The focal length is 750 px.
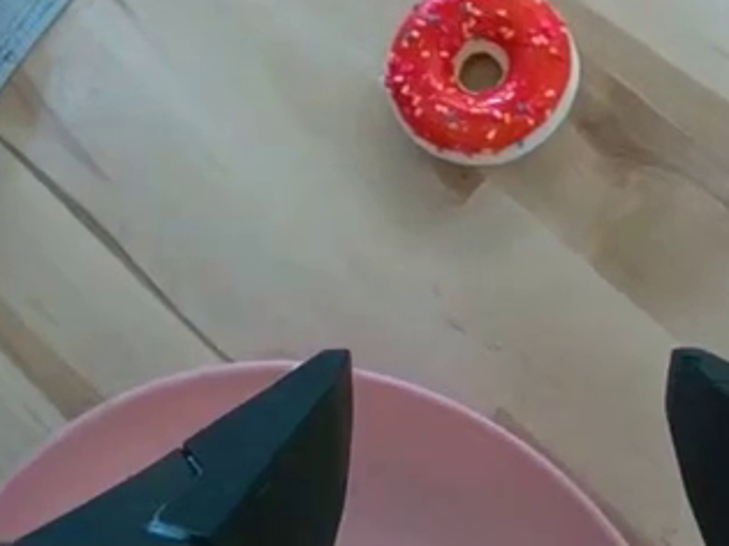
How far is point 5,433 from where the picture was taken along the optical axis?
0.234 meters

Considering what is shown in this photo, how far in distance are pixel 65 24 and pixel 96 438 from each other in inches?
5.02

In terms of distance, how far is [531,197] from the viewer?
207mm

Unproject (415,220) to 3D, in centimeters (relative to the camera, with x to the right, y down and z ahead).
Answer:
(1.5, -1.5, 21.3)

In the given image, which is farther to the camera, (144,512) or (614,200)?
(614,200)

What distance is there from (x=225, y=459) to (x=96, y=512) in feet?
0.041

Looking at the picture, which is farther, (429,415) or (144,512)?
(429,415)

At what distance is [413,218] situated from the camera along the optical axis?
21.3 cm

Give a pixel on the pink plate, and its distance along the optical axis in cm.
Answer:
[413, 542], 20.2 cm

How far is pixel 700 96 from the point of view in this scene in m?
0.199

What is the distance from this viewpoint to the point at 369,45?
22.1 cm

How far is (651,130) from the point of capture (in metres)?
0.201

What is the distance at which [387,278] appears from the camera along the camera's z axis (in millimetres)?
214

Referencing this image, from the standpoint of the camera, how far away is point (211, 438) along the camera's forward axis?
3.12 inches

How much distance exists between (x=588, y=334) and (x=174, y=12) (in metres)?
0.155

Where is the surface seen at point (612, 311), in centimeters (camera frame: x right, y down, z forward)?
(6.8, 1.0, 19.9)

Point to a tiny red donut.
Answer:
[482,70]

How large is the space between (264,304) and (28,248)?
75mm
